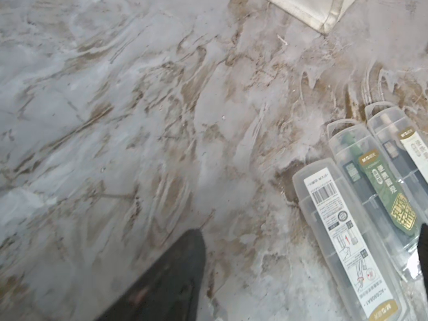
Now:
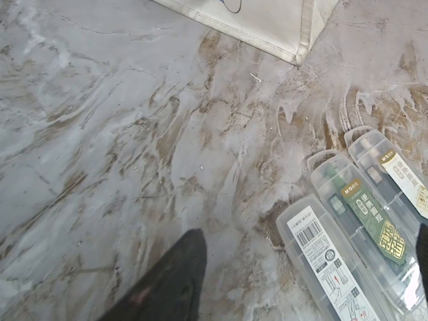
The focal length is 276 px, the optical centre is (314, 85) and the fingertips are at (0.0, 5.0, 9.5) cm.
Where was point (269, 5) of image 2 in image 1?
out of view
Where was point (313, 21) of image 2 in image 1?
out of view
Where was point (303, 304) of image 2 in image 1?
[311, 258]
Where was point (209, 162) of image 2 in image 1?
[231, 113]
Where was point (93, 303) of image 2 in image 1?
[114, 225]
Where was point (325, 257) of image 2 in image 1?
[337, 217]
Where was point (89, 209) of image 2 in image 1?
[114, 139]
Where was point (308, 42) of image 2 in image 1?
[338, 12]
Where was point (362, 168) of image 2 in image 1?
[380, 141]
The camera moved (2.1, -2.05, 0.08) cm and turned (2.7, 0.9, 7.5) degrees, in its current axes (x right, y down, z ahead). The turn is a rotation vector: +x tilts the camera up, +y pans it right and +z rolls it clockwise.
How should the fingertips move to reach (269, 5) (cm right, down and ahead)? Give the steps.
Match in image 1: out of view, so can't triangulate
Estimated depth ≈ 29.9 cm
Right of the camera ≈ -4.9 cm
Down from the camera ≈ -8.1 cm
Offset = (right, down, depth) - fingertips = (-4.9, -8.1, 29.9) - (0.0, 5.0, 9.5) = (-4.9, -13.1, 20.4) cm
Between the fingers? no
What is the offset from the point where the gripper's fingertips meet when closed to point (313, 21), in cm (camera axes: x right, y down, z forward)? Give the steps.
Match in image 1: out of view, so can't triangulate
Estimated depth ≈ 30.3 cm
Right of the camera ≈ -0.1 cm
Down from the camera ≈ -6.6 cm
Offset = (right, down, depth) - fingertips = (-0.1, -6.6, 30.3) - (0.0, 5.0, 9.5) = (-0.1, -11.6, 20.8) cm
Between the fingers? no
